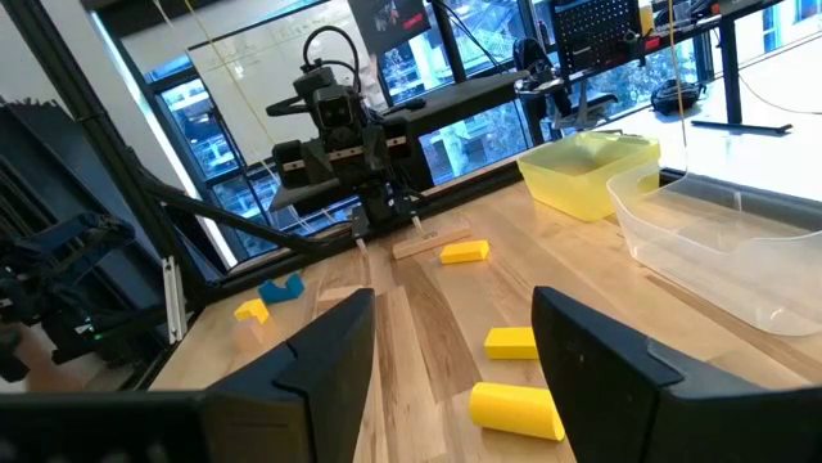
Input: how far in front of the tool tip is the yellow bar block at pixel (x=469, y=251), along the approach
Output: 41.1 cm
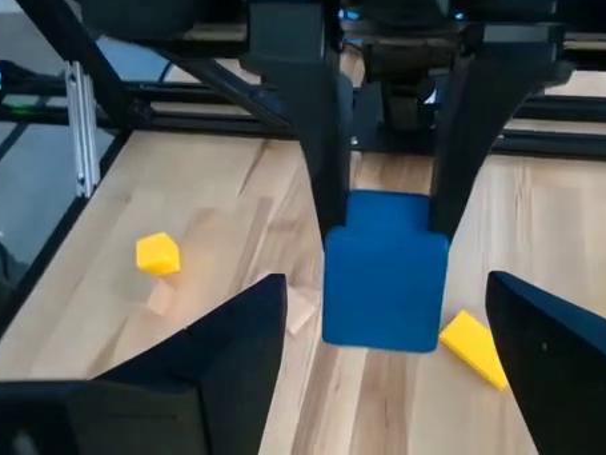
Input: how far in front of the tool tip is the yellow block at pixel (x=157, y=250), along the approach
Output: 28.3 cm
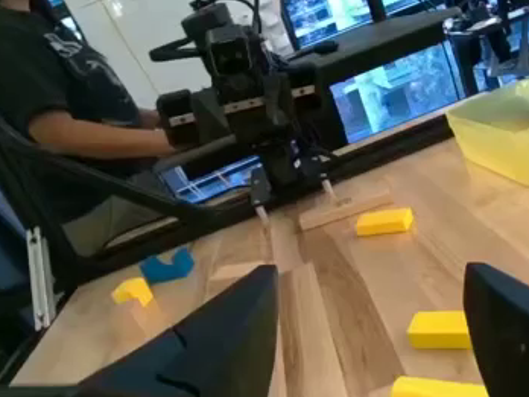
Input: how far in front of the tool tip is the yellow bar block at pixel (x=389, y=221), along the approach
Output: 41.1 cm
